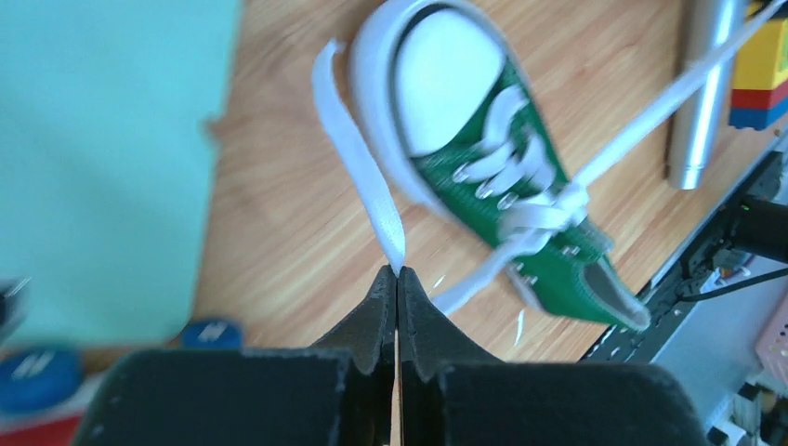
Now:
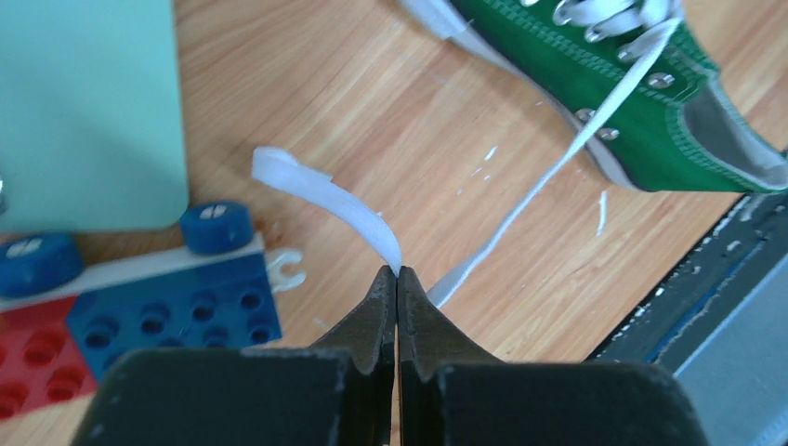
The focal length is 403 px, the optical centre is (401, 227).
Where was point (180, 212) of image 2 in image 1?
[181, 325]
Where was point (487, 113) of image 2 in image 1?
[439, 252]
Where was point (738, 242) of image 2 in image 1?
[618, 349]
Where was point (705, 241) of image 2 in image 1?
[595, 347]
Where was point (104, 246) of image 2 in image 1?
[101, 357]
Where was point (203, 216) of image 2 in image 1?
[203, 337]
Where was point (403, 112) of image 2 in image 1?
[376, 250]
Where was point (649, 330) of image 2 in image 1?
hidden
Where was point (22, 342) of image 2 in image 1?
out of view
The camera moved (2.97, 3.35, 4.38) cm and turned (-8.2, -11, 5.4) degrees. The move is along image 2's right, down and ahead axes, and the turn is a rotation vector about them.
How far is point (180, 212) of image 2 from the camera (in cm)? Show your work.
Same point in image 1: (181, 325)
Lens distortion: small
Corrected for the turn = (181, 325) rotated by (8.2, 11, -5.4) degrees = (283, 275)
Disparity in x = 283 - 180 = 103 px
Pixels from centre = 283 - 401 = -118 px
Depth = (focal length · move right - pixels from centre · move ahead) / disparity = (403 · 2.97 - (-118) · 4.38) / 103 = (1196.91 - (-516.84)) / 103 = 1713.75 / 103 = 16.6 cm
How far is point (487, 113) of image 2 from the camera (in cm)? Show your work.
Same point in image 1: (439, 252)
Lens distortion: small
Corrected for the turn = (439, 252) rotated by (8.2, 11, -5.4) degrees = (519, 186)
Disparity in y = 186 - 113 = 73 px
Pixels from centre = 186 - 227 = -41 px
Depth = (focal length · move down - pixels from centre · move ahead) / disparity = (403 · 3.35 - (-41) · 4.38) / 73 = (1350.05 - (-179.58)) / 73 = 1529.63 / 73 = 21.0 cm
